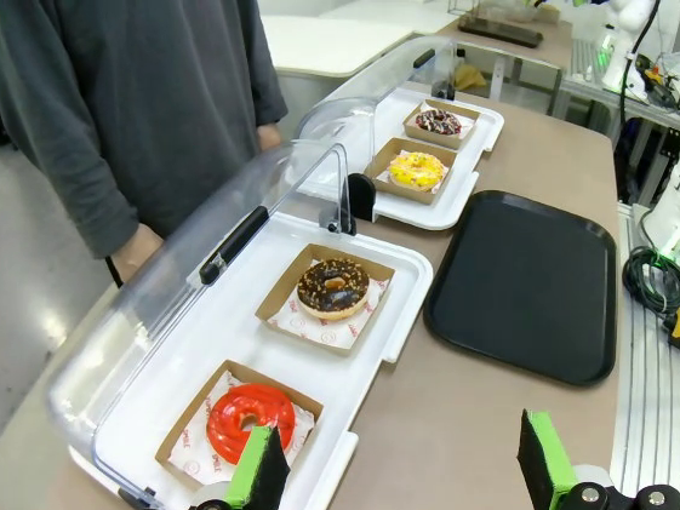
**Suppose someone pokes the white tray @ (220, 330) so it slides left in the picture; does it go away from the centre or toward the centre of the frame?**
Away from the centre.

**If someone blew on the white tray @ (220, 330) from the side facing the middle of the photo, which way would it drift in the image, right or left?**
Left.

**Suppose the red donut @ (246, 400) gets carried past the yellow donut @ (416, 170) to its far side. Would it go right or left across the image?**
Right.

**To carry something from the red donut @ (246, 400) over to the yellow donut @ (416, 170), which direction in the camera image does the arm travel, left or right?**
Right.

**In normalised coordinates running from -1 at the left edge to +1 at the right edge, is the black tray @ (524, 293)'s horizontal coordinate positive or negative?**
Positive.

